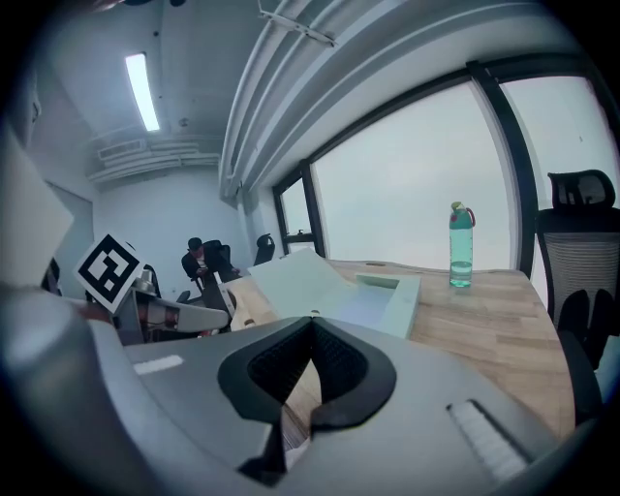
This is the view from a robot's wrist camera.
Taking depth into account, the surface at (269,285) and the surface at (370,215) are 96.4 centimetres apart.
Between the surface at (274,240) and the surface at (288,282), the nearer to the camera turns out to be the surface at (288,282).
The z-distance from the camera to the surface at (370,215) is 111.0 centimetres.
